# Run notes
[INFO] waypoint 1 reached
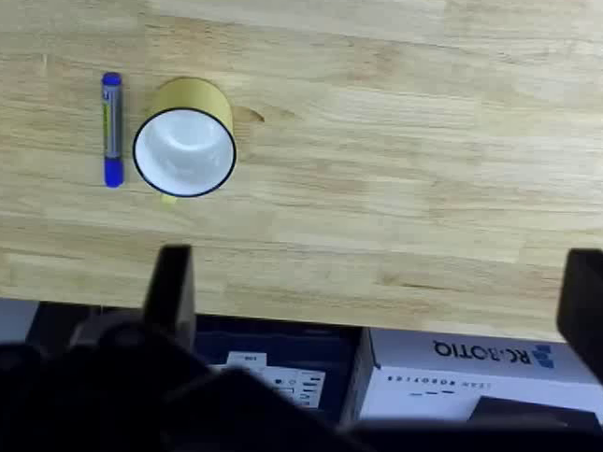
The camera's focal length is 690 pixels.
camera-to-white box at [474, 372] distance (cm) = 117
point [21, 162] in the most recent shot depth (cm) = 72
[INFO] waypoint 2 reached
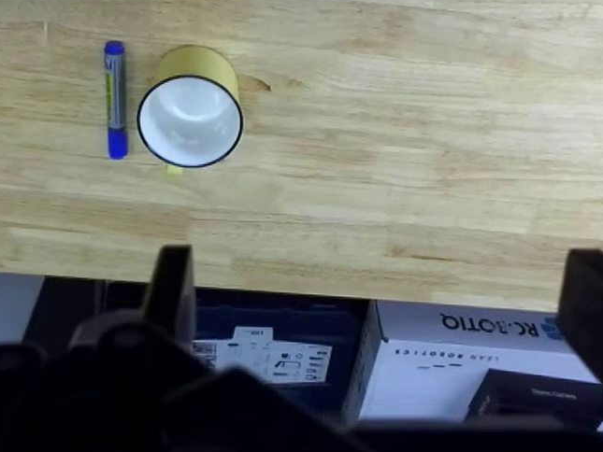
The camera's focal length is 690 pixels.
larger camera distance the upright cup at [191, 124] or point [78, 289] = point [78, 289]
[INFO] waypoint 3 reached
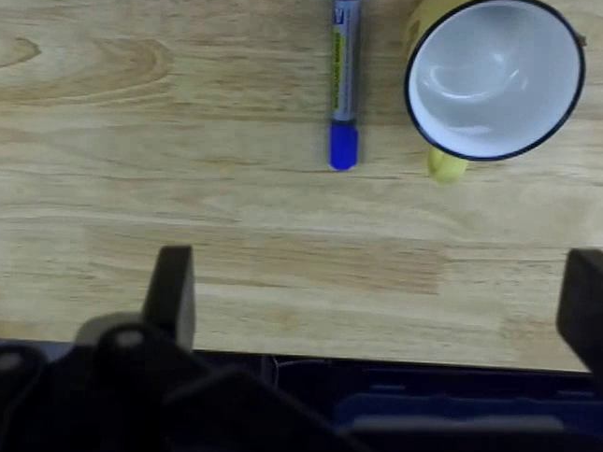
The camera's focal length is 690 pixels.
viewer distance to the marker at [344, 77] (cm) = 46
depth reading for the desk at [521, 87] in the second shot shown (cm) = 71
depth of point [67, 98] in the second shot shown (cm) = 68
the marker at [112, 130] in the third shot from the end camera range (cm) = 69
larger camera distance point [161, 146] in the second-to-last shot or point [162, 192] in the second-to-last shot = point [162, 192] in the second-to-last shot
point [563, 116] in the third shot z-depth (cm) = 39
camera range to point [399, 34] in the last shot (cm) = 46
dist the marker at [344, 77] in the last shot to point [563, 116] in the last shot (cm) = 14
